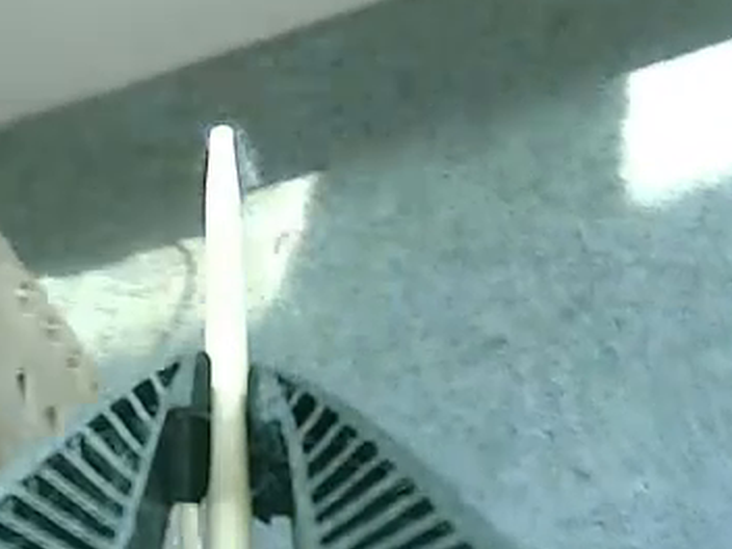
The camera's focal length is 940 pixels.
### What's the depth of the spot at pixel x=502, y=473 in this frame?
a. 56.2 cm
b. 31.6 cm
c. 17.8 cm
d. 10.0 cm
b

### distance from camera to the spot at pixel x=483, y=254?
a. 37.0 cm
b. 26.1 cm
a

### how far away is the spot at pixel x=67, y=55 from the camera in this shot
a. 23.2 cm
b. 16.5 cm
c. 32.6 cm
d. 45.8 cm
d

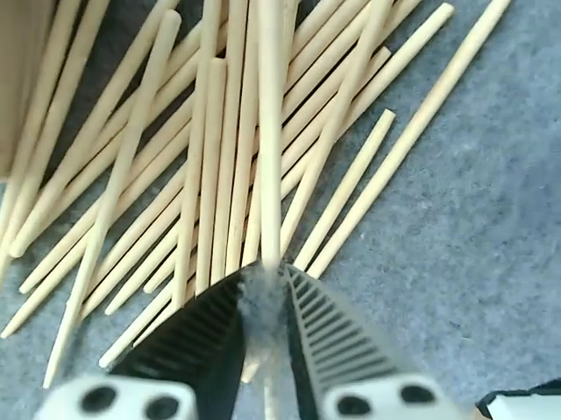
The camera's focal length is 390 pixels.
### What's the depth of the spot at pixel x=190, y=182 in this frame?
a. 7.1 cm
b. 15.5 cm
b

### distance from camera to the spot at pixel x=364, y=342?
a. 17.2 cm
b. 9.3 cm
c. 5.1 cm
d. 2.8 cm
b

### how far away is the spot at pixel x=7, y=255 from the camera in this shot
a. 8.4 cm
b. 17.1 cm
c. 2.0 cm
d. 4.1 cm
b

